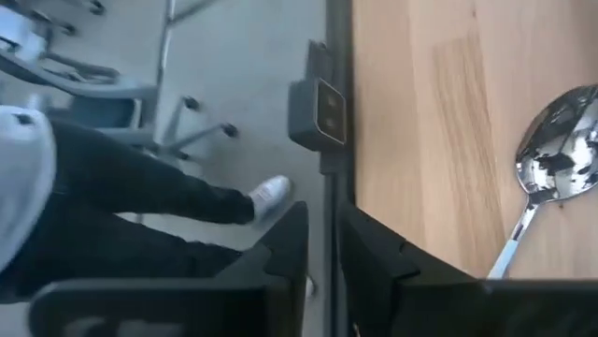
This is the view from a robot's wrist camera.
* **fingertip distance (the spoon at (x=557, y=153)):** 14.6 cm
